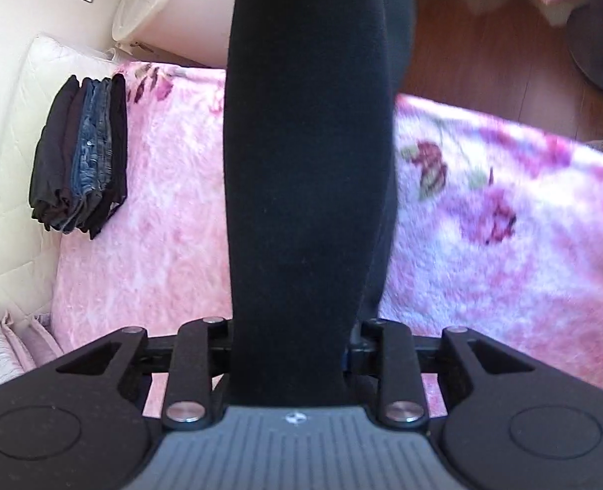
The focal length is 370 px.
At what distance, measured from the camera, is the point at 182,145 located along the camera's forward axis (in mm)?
526

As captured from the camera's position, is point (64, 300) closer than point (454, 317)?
No

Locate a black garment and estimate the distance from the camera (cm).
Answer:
(307, 146), 9.2 cm

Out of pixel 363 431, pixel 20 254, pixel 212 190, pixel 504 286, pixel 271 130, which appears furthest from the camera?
pixel 20 254

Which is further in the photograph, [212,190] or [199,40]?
[199,40]

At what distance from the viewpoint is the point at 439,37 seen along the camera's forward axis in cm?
85.9

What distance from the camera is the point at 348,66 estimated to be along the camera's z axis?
0.086 m

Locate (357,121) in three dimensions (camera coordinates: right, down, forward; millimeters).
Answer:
(14, -31, 90)

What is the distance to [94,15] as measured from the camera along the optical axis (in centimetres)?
92.9

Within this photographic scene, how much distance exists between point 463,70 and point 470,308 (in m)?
0.780

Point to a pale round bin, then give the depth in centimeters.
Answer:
[173,6], 78.1 centimeters

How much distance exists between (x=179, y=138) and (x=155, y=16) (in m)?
0.530

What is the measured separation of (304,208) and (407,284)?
246mm

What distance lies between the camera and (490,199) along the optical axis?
279 millimetres

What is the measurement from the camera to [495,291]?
0.271m

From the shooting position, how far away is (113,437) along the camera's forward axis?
0.174ft

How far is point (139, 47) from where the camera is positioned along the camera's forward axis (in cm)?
88.8

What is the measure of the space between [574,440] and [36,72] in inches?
47.65

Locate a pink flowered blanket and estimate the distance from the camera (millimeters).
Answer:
[527, 255], 255 millimeters

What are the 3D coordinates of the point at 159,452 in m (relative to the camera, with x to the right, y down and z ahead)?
(-0.024, 0.035, 0.052)
